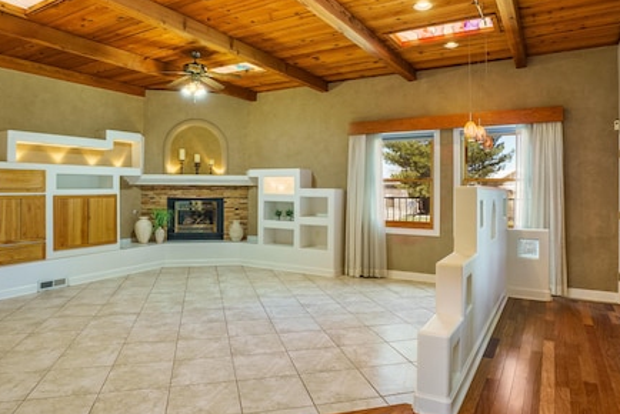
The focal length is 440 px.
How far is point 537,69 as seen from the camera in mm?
5396

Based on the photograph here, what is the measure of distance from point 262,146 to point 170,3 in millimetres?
3755

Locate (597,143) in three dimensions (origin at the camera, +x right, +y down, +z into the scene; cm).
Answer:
(341, -76, 513)

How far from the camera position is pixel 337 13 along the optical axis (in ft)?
13.0

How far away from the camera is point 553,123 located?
5.26m

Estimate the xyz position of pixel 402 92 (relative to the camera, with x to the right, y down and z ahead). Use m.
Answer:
(1.34, -1.69, 6.28)

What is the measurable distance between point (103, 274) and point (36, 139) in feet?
6.69

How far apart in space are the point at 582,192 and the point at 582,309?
1398 millimetres

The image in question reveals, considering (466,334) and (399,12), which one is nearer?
(466,334)

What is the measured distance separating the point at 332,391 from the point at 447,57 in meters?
4.44

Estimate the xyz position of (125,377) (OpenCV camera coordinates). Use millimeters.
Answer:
(-1267, 1161, 3056)

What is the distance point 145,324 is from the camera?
166 inches

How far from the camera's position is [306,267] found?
675 centimetres

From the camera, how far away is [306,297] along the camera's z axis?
530 cm

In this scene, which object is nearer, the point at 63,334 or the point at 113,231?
the point at 63,334

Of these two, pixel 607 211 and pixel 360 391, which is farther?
pixel 607 211

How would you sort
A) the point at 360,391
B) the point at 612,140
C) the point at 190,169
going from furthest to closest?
the point at 190,169, the point at 612,140, the point at 360,391

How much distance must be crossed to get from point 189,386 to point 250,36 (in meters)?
3.69

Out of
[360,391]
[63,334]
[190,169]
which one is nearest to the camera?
[360,391]

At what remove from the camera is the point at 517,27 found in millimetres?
4258

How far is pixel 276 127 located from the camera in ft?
24.3

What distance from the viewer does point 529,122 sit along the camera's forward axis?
17.6ft

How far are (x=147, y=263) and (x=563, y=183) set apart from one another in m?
5.93
